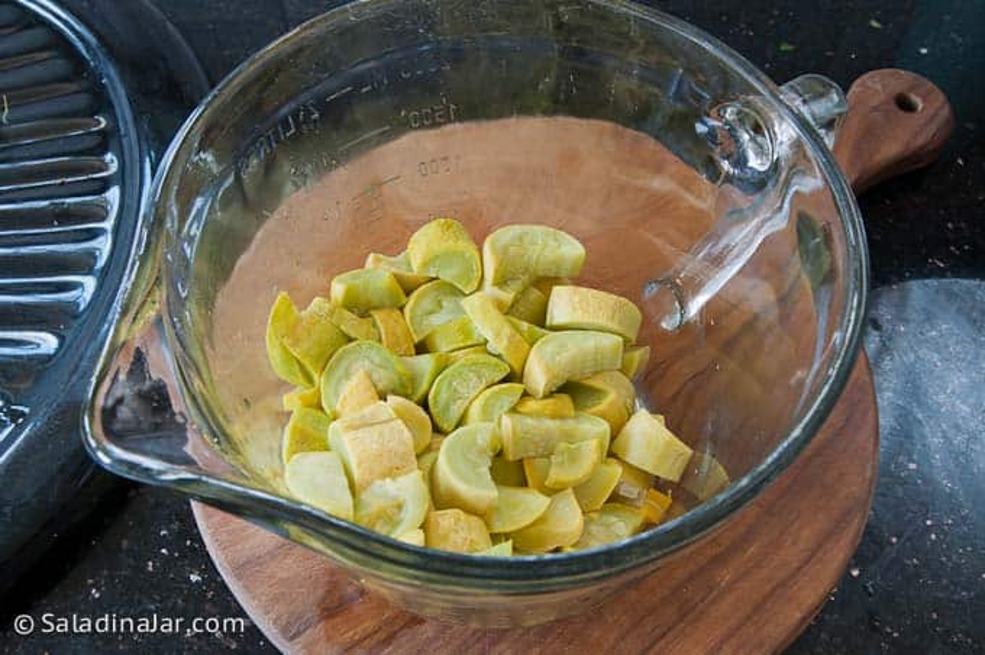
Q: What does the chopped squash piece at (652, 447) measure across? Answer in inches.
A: 0.6 inches
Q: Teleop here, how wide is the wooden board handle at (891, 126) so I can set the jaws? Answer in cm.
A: 4.8 centimeters
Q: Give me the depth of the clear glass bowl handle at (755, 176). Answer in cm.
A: 48.7 centimeters
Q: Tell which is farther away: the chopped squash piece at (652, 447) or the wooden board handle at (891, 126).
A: the wooden board handle
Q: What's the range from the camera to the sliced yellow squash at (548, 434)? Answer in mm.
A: 457 millimeters
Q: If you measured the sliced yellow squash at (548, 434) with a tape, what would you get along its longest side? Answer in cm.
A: 3.2 centimeters
